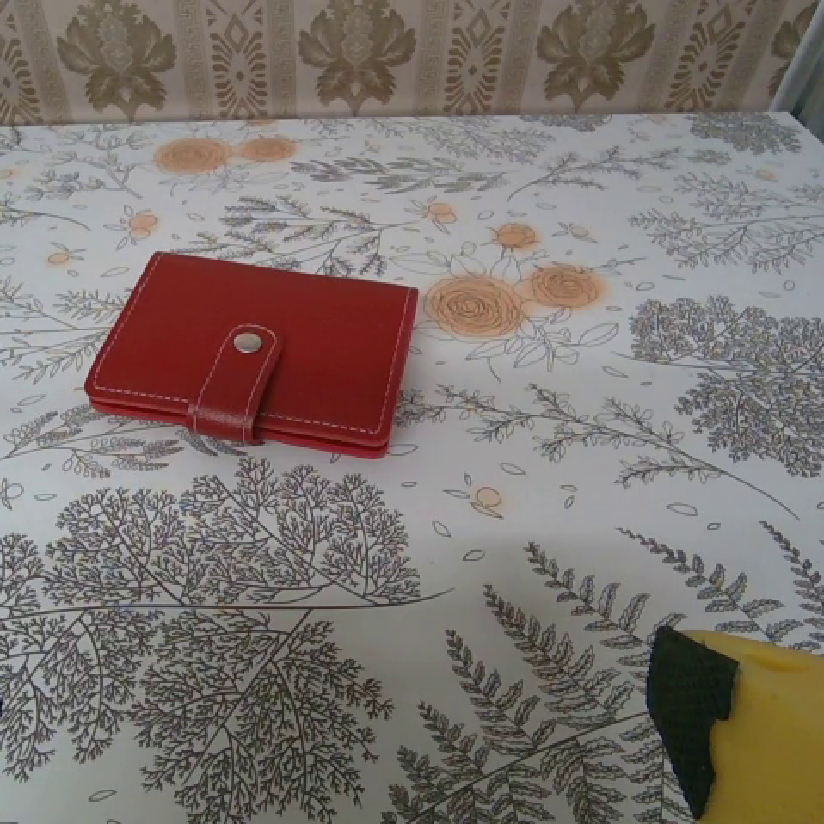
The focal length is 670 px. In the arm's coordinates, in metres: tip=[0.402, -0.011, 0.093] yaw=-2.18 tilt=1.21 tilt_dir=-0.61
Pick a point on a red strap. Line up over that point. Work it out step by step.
Red strap: pixel (224, 412)
Going straight down, the gripper lands at: (327, 815)
Offset right in the picture ~ -0.029 m
Offset up in the picture ~ 0.109 m
Picture right, in the arm's axes = (cos(yaw), sin(yaw)) = (cos(-2.18), sin(-2.18)) = (-0.572, -0.820)
Picture up, in the arm's axes = (-sin(yaw), cos(yaw)) = (0.820, -0.572)
Move = offset right * picture right + offset up * picture up = -0.029 * (-0.572, -0.820) + 0.109 * (0.820, -0.572) = (0.106, -0.039) m
Target = tip + move = (0.402, -0.011) + (0.106, -0.039) = (0.508, -0.050) m
Distance to move = sqrt(0.106**2 + (-0.039)**2) = 0.113 m
Lined up before the move (within 0.02 m)? 0.113 >= 0.02, so no
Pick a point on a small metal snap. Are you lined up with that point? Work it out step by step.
Small metal snap: pixel (246, 343)
Going straight down, the gripper lands at: (327, 815)
Offset right in the picture ~ -0.023 m
Offset up in the picture ~ 0.134 m
Picture right, in the arm's axes = (cos(yaw), sin(yaw)) = (cos(-2.18), sin(-2.18)) = (-0.572, -0.820)
Picture up, in the arm's axes = (-sin(yaw), cos(yaw)) = (0.820, -0.572)
Move = offset right * picture right + offset up * picture up = -0.023 * (-0.572, -0.820) + 0.134 * (0.820, -0.572) = (0.123, -0.058) m
Target = tip + move = (0.402, -0.011) + (0.123, -0.058) = (0.525, -0.069) m
Distance to move = sqrt(0.123**2 + (-0.058)**2) = 0.136 m
Lined up (within 0.02 m)? 0.136 >= 0.02, so no
